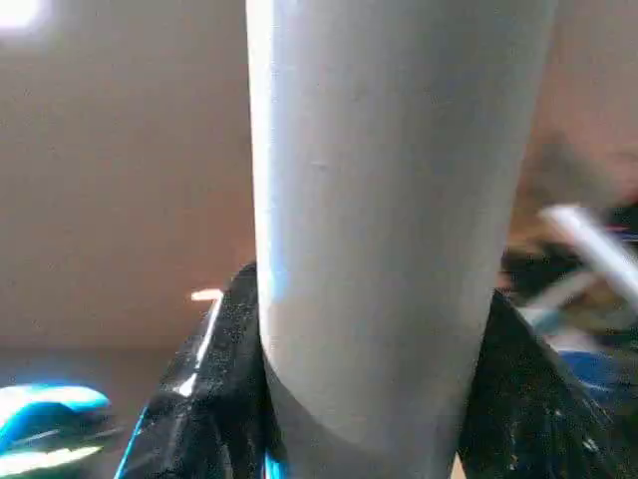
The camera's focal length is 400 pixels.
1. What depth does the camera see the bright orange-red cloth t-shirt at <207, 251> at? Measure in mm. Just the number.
bright orange-red cloth t-shirt not visible
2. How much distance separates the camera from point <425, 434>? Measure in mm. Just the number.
67
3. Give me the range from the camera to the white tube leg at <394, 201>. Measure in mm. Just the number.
49
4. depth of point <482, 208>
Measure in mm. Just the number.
52
